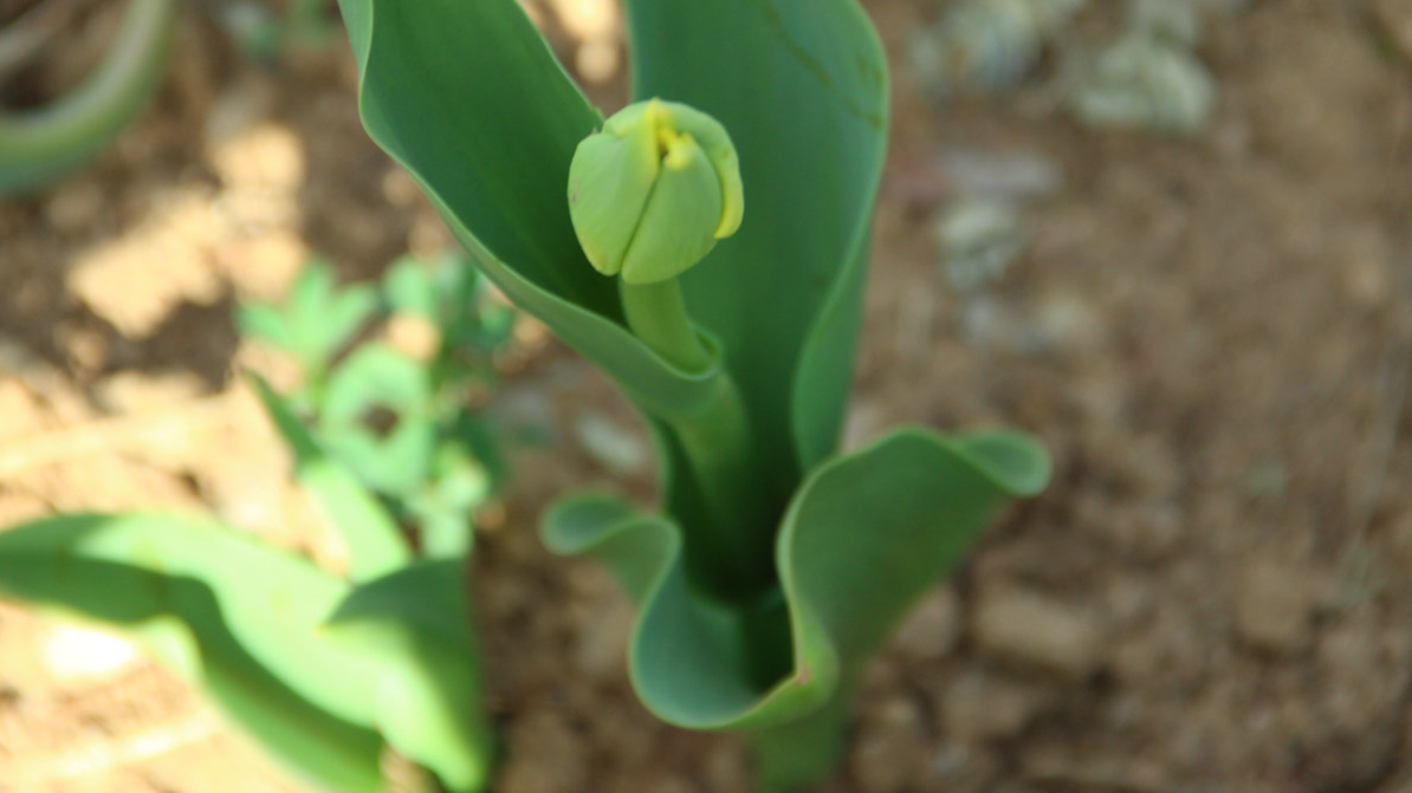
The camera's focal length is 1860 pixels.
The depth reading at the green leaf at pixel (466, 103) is 26.7 centimetres.
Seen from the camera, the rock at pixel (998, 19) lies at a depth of 43.0 centimetres.
